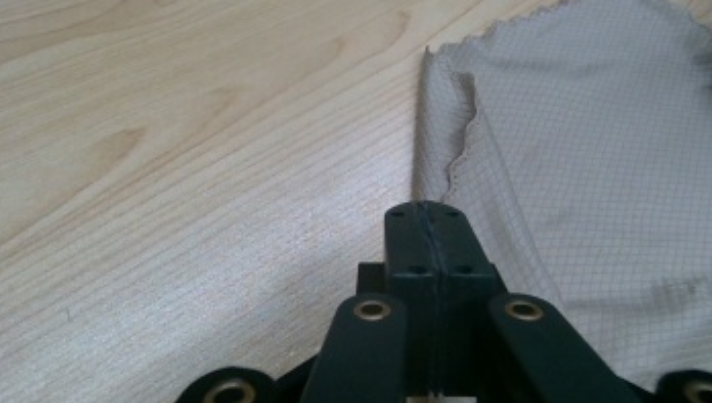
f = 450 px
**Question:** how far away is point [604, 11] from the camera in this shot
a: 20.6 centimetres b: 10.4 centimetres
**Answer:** a: 20.6 centimetres

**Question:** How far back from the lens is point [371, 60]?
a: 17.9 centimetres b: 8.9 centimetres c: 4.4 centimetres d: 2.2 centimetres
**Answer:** a: 17.9 centimetres

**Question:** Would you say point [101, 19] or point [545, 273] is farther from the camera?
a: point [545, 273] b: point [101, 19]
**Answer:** b: point [101, 19]

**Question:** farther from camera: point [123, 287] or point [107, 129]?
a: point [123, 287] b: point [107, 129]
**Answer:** b: point [107, 129]

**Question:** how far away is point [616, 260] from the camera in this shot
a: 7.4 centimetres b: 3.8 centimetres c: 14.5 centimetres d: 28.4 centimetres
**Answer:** c: 14.5 centimetres

